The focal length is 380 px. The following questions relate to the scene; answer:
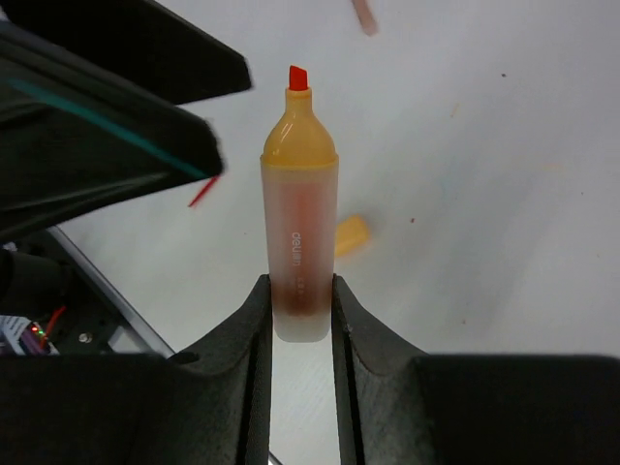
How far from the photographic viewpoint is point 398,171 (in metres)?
0.306

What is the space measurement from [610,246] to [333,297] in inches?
8.35

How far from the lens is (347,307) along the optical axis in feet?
0.364

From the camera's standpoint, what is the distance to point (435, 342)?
26.1 cm

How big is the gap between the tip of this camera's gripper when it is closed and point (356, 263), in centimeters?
15.4

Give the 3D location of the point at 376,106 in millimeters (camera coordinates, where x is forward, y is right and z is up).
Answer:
(331, 60, 112)

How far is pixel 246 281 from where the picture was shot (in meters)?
0.330

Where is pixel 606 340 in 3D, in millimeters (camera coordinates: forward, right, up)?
(226, 180, -65)

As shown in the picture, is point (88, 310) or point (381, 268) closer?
point (381, 268)

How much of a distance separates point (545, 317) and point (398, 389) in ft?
0.803

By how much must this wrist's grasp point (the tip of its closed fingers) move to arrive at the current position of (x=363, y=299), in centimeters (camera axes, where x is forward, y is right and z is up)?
(13.9, 4.4, -2.9)

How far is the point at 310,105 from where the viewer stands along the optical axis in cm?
10.8

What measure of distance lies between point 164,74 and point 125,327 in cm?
29.6

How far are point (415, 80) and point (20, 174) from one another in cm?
31.1

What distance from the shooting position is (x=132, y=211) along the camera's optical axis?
406 mm

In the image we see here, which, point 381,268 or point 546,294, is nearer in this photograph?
point 546,294

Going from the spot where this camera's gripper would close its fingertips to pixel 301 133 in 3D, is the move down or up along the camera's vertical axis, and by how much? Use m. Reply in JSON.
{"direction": "up", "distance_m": 0.049}

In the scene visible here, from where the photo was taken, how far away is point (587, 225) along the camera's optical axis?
247 mm

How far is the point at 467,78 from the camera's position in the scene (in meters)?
0.307

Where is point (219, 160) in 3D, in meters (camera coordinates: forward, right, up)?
(0.086, -0.020, 0.017)

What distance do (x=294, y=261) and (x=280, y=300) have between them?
1.9 centimetres

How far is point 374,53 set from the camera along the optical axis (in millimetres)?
348

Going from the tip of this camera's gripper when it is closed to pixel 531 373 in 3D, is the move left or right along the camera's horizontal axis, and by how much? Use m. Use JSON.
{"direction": "right", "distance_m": 0.022}

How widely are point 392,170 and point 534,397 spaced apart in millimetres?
288

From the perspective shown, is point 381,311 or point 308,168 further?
point 381,311

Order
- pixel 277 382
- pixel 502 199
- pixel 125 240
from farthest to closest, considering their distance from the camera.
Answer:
pixel 125 240, pixel 277 382, pixel 502 199

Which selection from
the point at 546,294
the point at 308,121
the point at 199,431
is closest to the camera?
the point at 199,431
